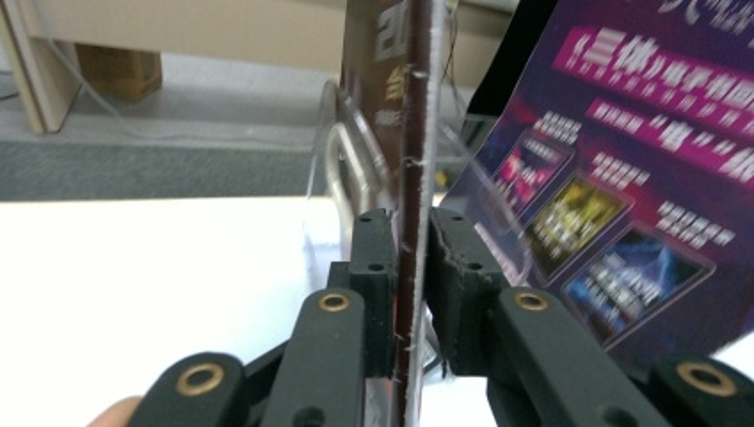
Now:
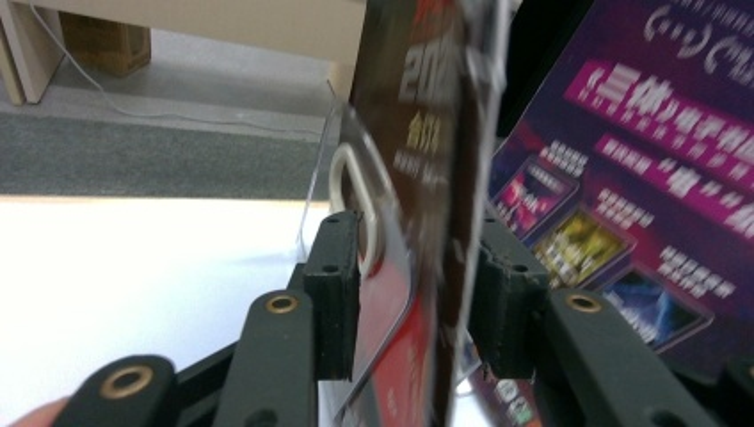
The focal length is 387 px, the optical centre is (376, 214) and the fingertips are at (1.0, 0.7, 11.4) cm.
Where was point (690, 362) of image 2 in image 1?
[695, 314]
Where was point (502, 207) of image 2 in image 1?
[501, 183]
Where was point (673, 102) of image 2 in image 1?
[659, 58]
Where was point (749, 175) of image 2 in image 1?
[740, 120]
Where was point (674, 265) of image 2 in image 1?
[673, 219]
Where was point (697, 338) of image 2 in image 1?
[701, 289]
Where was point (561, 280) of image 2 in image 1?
[562, 248]
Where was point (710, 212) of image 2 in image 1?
[704, 162]
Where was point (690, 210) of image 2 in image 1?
[685, 163]
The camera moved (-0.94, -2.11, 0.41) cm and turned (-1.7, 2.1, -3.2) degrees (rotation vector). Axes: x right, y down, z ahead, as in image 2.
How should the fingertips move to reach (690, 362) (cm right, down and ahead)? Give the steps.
Match in image 1: (695, 314)
Lens distortion: small
Without the rotation = (695, 314) rotated by (1.7, -2.1, 3.2) degrees = (664, 316)
Disparity in y = 316 - 362 = -46 px
Pixels from centre = 316 - 214 = 102 px
Depth = (focal length * move down - pixels from centre * move ahead) / disparity = (387 * (-2.11) - 102 * 0.41) / (-46) = (-816.57 - 41.82) / (-46) = -858.39 / (-46) = 18.7 cm
Right of the camera ≈ 15.4 cm
Down from the camera ≈ 7.2 cm
Offset = (right, down, depth) - fingertips = (15.4, 7.2, 18.7) - (1.0, 0.7, 11.4) = (14.4, 6.5, 7.3) cm
Between the fingers? no
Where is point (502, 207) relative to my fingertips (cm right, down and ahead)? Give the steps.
Match in image 1: (501, 183)
Lens distortion: small
Without the rotation = (501, 183) rotated by (1.7, -2.1, 3.2) degrees = (488, 178)
Disparity in y = 178 - 207 = -29 px
Pixels from centre = 178 - 214 = -36 px
Depth = (focal length * move down - pixels from centre * move ahead) / disparity = (387 * (-2.11) - (-36) * 0.41) / (-29) = (-816.57 - (-14.76)) / (-29) = -801.81 / (-29) = 27.6 cm
Right of the camera = (x - centre x) * depth / focal length = (502 - 376) * 27.6 / 387 = 9.0 cm
Down from the camera = (y - centre y) * depth / focal length = (207 - 214) * 27.6 / 387 = -0.5 cm
Offset = (right, down, depth) - fingertips = (9.0, -0.5, 27.6) - (1.0, 0.7, 11.4) = (8.0, -1.2, 16.2) cm
Between the fingers? no
